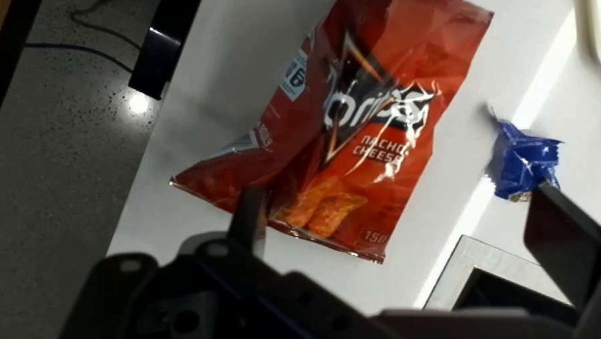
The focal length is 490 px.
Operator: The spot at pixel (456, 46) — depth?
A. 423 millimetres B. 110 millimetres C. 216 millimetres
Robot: C
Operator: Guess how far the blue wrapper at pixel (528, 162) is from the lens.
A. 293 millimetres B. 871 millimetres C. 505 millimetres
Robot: A
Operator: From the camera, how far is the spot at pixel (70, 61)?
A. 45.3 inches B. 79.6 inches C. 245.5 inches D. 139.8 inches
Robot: A
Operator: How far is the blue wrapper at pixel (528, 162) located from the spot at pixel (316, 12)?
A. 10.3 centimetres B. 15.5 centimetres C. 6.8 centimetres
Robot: B
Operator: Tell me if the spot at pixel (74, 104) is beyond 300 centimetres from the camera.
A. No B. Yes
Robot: A
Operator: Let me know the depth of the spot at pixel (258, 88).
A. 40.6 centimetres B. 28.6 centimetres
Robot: B
